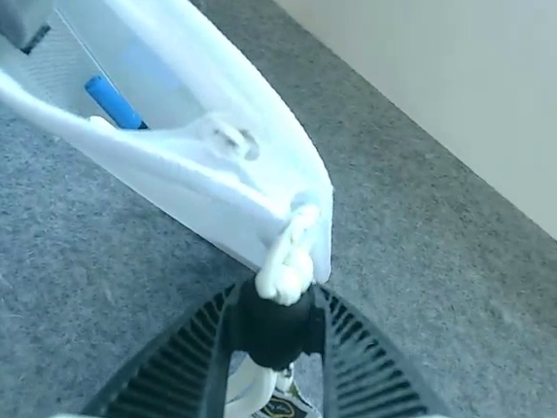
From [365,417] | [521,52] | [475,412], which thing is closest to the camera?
[365,417]

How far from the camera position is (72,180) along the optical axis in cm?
29.9

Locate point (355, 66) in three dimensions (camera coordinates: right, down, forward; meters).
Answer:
(0.085, -0.158, 0.485)

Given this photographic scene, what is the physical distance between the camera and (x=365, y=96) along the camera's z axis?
1.511ft

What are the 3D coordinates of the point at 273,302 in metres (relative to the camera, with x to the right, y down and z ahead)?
(-0.001, 0.024, 0.114)

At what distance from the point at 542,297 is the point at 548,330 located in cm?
2.9

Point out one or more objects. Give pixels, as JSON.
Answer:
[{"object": "blue pen", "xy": [115, 105]}, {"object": "pouch", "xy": [198, 143]}]

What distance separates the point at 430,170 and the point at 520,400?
20.7 centimetres

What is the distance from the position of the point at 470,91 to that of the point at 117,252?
332mm

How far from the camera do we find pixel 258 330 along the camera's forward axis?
0.381 feet

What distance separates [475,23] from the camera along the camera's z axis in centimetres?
37.4

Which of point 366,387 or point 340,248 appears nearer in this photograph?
point 366,387

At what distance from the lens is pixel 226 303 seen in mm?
117

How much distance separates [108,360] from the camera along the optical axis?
23.0cm

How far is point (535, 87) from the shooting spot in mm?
356

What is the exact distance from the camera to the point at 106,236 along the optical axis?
27.7 cm

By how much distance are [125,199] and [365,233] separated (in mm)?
175

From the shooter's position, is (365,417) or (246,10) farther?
(246,10)
